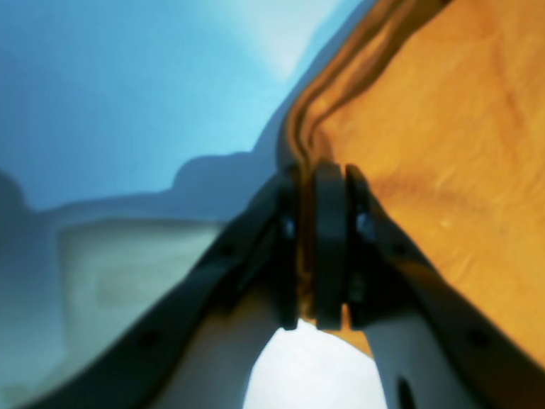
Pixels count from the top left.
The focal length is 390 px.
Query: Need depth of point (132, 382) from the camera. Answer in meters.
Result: about 0.057 m
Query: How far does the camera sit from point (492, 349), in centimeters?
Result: about 5.7 cm
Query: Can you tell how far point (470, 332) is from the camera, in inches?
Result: about 2.4 in
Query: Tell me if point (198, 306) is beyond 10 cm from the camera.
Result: no
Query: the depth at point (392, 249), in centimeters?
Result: about 8.5 cm
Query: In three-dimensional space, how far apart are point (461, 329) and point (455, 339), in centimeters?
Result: about 0.3 cm
